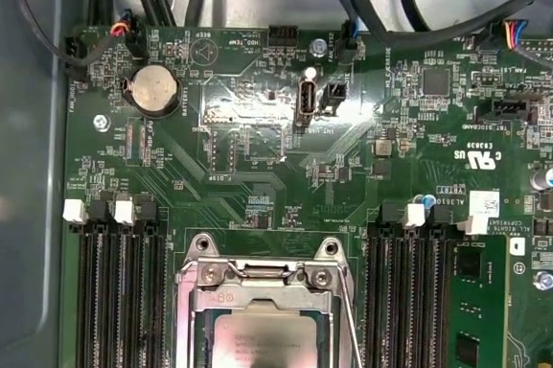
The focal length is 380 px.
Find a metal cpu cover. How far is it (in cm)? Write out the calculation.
Pixel: (267, 310)
Opposite edges: (177, 329), (349, 332)
Span in pixels = sqrt((349 - 177)^2 + (332 - 329)^2) = 172 px
Physical span ≈ 7.3 cm
Depth = focal length * physical span / span in pixels = 380 * 7.3 / 172 = 16.1 cm
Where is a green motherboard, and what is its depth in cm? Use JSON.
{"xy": [443, 129], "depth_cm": 16.5}
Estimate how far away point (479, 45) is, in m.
0.165
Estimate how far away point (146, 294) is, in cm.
16.5
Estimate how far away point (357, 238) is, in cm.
16.5
